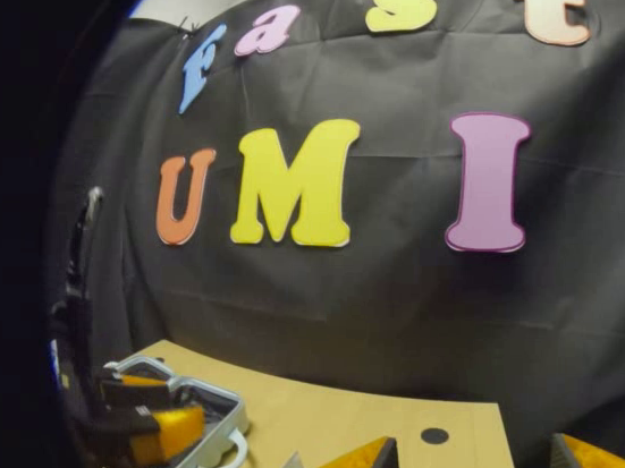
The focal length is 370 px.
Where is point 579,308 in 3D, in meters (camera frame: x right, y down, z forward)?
(0.548, 0.163, 0.614)

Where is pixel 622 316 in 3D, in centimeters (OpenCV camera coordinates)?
(64.7, 17.9, 57.0)

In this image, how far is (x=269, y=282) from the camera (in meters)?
0.895

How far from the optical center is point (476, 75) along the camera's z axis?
727mm

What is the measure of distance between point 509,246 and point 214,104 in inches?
34.40

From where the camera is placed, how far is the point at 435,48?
2.529 ft

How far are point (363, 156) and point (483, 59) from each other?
37.9 centimetres

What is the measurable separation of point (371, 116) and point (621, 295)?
0.723 meters

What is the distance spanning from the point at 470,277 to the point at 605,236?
0.315m

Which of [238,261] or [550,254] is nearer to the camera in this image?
[550,254]

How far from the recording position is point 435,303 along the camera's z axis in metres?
0.741

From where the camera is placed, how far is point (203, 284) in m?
0.982

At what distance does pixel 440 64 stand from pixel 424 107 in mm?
137

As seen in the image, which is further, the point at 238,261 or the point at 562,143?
the point at 238,261

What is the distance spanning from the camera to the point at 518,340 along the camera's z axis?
2.177ft

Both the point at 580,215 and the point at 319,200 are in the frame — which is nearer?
the point at 580,215

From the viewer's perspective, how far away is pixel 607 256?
0.598 metres

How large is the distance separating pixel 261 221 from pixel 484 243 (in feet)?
1.702

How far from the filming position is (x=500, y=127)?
694mm

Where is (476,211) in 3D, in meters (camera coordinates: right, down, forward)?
(0.328, -0.061, 0.706)

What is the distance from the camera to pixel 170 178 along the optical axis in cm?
102.5
